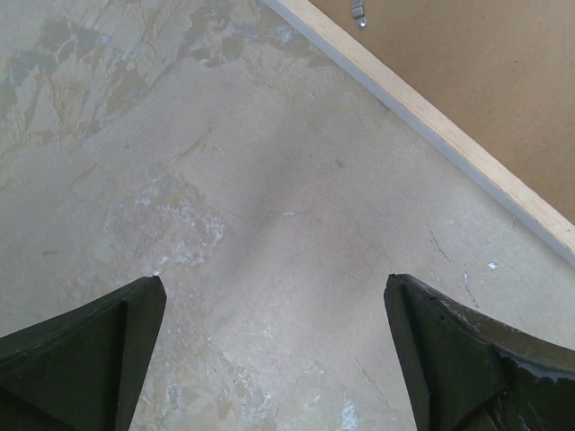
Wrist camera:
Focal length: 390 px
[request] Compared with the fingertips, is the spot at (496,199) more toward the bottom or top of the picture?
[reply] top
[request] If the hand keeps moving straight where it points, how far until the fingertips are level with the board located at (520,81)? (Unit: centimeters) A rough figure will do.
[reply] 18 centimeters
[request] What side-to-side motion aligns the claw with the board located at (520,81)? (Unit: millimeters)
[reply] 174 millimeters right
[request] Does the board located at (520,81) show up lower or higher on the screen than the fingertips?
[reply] higher
